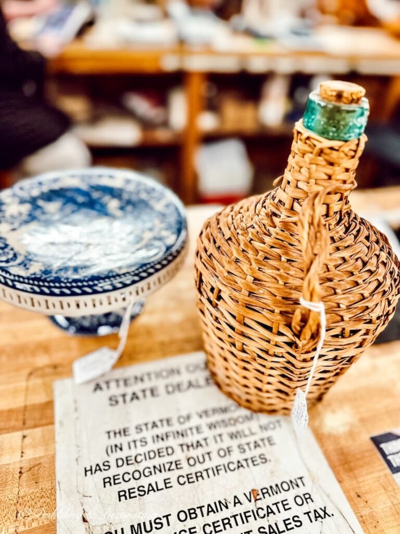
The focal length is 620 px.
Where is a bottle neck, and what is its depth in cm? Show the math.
Pixel: (319, 173)
Edges: (283, 216), (363, 134)
Size in pixels = sqrt((363 - 283)^2 + (216 - 134)^2) = 115 px
Physical size: about 8.7 cm
Distance = focal length * physical size / size in pixels = 620 * 8.7 / 115 = 46.9 cm
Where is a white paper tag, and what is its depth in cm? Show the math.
Pixel: (300, 412)
Edges: (300, 388), (300, 433)
Size in pixels = 433 - 388 = 45 px
Physical size: about 3.7 cm
Distance = focal length * physical size / size in pixels = 620 * 3.7 / 45 = 51.0 cm
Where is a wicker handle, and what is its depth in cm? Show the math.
Pixel: (311, 265)
Edges: (306, 348), (317, 190)
Size in pixels = sqrt((317 - 306)^2 + (348 - 190)^2) = 158 px
Physical size: about 11.4 cm
Distance = focal length * physical size / size in pixels = 620 * 11.4 / 158 = 44.7 cm
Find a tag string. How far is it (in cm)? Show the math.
Pixel: (322, 335)
Edges: (306, 396), (316, 303)
Size in pixels = sqrt((316 - 306)^2 + (396 - 303)^2) = 94 px
Physical size: about 6.8 cm
Distance = focal length * physical size / size in pixels = 620 * 6.8 / 94 = 44.9 cm
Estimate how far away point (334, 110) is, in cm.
44.1
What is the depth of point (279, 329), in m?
0.475
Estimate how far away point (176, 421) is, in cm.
59.0
